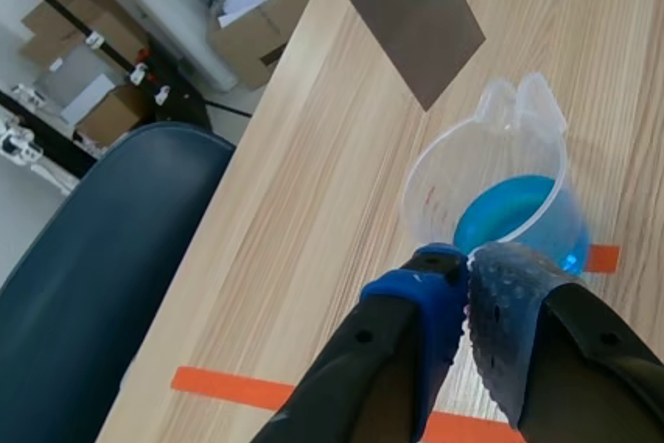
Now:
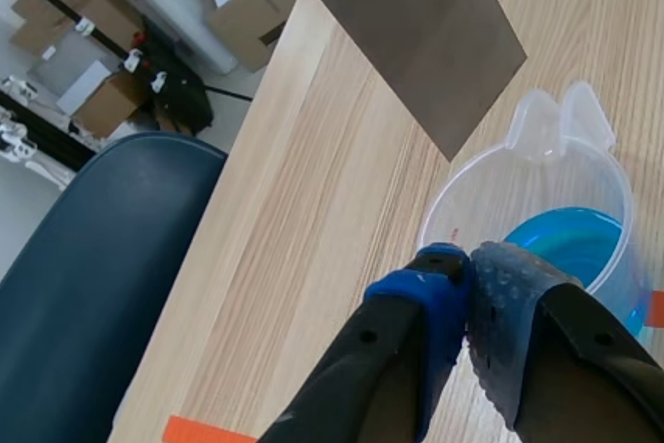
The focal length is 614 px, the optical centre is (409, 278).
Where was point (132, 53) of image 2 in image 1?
[138, 67]
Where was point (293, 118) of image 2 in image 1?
[296, 115]
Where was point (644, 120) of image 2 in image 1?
[592, 113]
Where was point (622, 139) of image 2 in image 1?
[574, 127]
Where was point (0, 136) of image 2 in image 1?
[8, 139]
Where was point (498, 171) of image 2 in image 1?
[467, 141]
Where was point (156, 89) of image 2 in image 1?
[159, 101]
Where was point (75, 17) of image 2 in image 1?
[86, 31]
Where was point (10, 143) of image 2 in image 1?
[17, 147]
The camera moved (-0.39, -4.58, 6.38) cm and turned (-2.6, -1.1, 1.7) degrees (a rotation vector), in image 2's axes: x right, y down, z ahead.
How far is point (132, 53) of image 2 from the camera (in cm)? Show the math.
In image 1: (138, 67)
Lens distortion: small
Without the rotation = (138, 67) rotated by (2.6, 1.1, -1.7) degrees = (141, 45)
Parallax in x = 141 - 132 = 9 px, too small to triangulate
Estimated depth ≈ 175.6 cm
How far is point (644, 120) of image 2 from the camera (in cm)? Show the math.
In image 1: (592, 113)
Lens distortion: small
Without the rotation = (592, 113) rotated by (2.6, 1.1, -1.7) degrees = (602, 76)
Parallax in y = 76 - 120 = -44 px
Pixels from centre = 76 - 278 = -202 px
Depth = (focal length × move down - pixels from centre × move ahead) / parallax = (614 × (-4.58) - (-202) × 6.38) / (-44) = (-2812.12 - (-1288.76)) / (-44) = -1523.36 / (-44) = 34.6 cm
